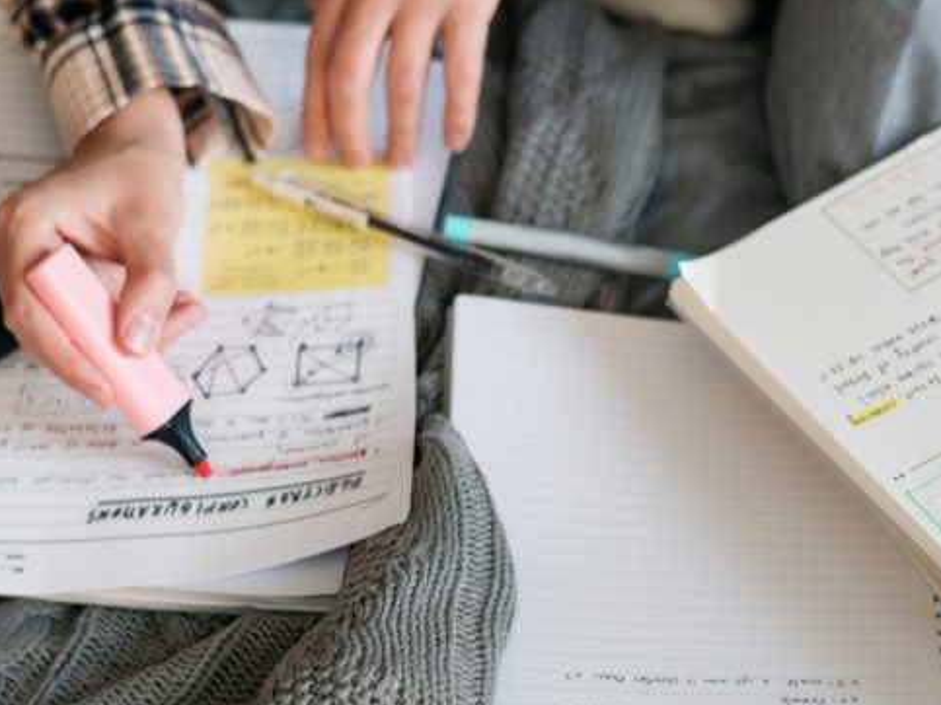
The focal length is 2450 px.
the pink highlighter @ [119, 367] to the yellow sticky note @ [291, 232] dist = 13 centimetres.
the yellow sticky note @ [291, 232] depth from viewpoint = 99 centimetres.
